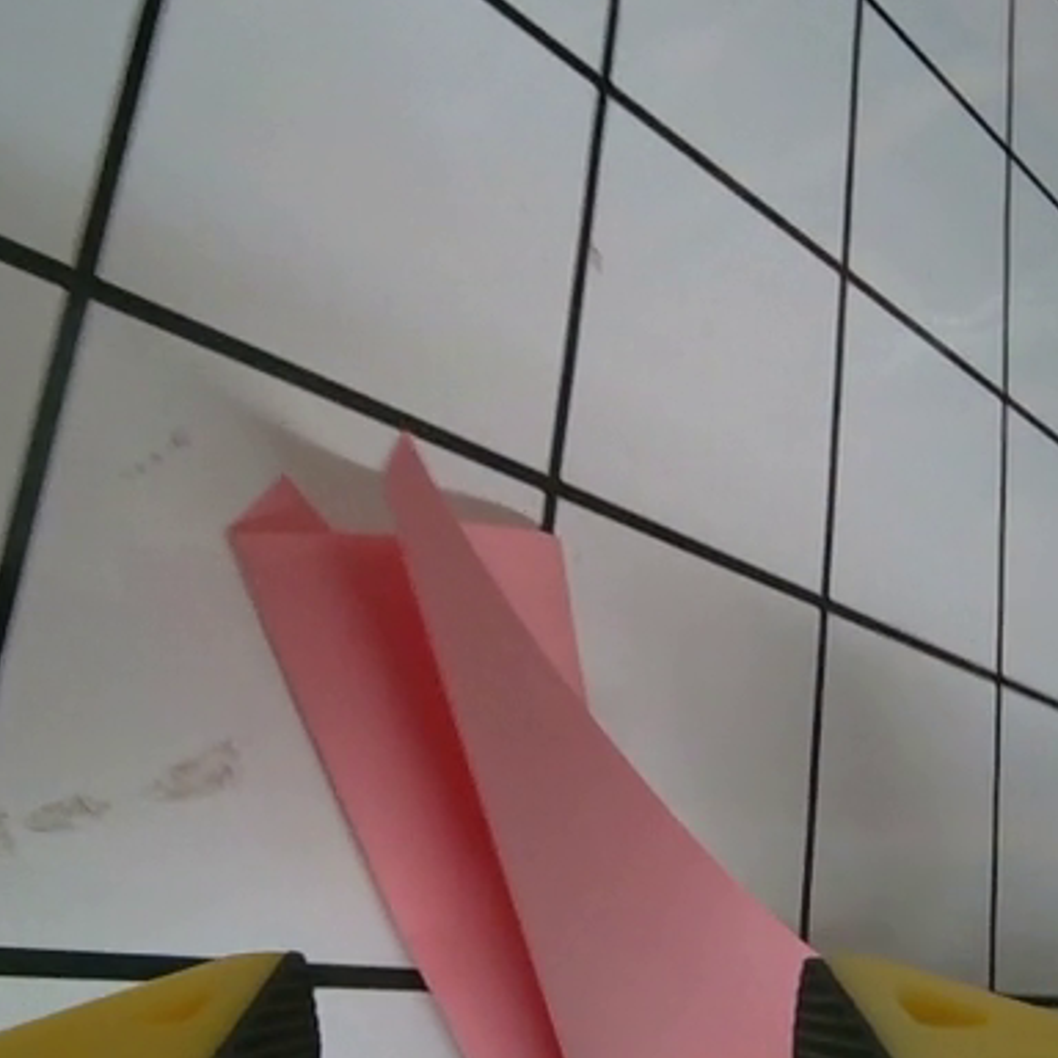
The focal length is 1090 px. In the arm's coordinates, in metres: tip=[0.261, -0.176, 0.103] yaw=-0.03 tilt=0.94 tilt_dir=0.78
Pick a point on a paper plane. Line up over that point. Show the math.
Paper plane: pixel (522, 797)
Going straight down, the gripper lands at: (121, 912)
Error right in the image: about 0.060 m
Error up in the image: about 0.017 m
Image right, in the arm's axes = (cos(yaw), sin(yaw)) = (cos(-0.03), sin(-0.03)) = (1.000, -0.030)
Image up, in the arm's axes = (-sin(yaw), cos(yaw)) = (0.030, 1.000)
Move = error right * image right + error up * image up = 0.060 * (1.000, -0.030) + 0.017 * (0.030, 1.000) = (0.061, 0.015) m
Target = tip + move = (0.261, -0.176) + (0.061, 0.015) = (0.322, -0.161) m
Length of the move = sqrt(0.061^2 + 0.015^2) = 0.063 m
Lined up before moving (within 0.02 m)? 0.063 >= 0.02, so no
